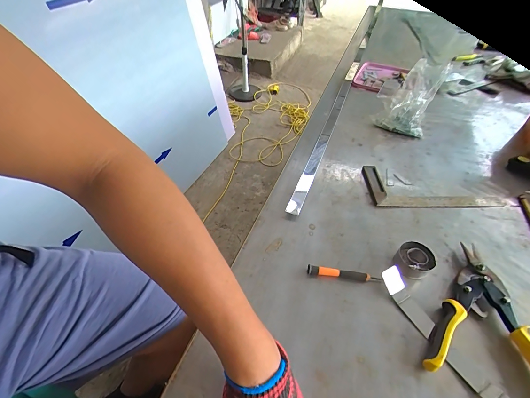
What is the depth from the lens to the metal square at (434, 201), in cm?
58.6
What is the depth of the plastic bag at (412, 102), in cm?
78.0
